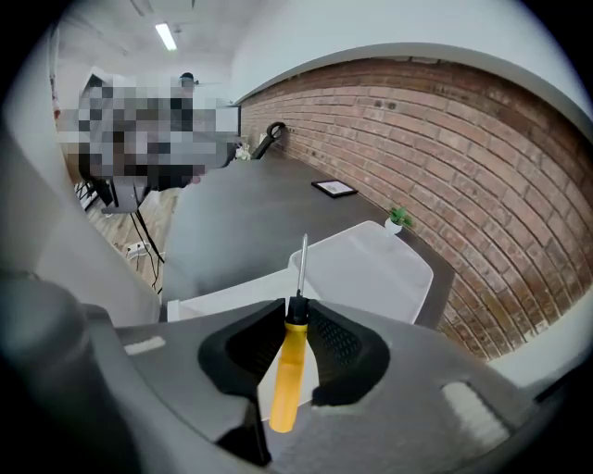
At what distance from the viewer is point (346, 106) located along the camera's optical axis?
22.39 inches

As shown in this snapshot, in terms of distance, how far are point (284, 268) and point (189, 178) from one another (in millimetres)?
236

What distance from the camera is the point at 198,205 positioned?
416mm

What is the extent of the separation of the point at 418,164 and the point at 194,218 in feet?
2.642

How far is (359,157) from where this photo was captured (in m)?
0.622

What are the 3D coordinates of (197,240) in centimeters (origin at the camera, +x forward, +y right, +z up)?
(31.1, -25.1, -2.0)

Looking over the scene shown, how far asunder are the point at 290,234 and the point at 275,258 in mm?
92

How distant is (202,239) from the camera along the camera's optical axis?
0.316 metres

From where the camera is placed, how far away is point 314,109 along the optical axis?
2.500 feet

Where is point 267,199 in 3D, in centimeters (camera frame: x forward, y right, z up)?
(50.2, -10.9, 12.2)

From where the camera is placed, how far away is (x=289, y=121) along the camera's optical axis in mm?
1034

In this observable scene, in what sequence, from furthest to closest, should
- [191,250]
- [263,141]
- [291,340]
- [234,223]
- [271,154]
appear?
[271,154] > [263,141] > [234,223] > [191,250] > [291,340]

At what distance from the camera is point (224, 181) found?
22.73 inches

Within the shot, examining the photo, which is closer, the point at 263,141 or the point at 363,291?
the point at 363,291

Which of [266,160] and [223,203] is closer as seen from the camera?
[223,203]

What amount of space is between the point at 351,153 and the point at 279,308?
0.792m

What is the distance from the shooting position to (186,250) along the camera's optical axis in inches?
11.08

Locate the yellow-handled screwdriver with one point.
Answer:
(286, 374)
